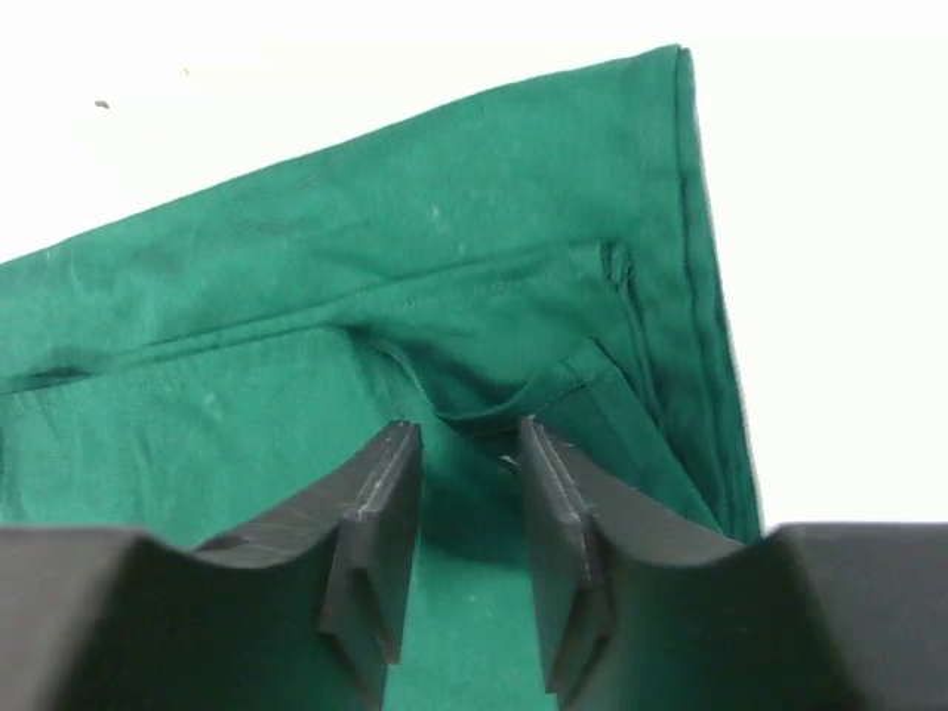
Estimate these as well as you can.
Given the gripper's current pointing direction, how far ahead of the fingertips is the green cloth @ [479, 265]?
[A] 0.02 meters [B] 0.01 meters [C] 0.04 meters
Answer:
[C] 0.04 meters
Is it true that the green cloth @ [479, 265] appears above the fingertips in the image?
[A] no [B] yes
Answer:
[B] yes
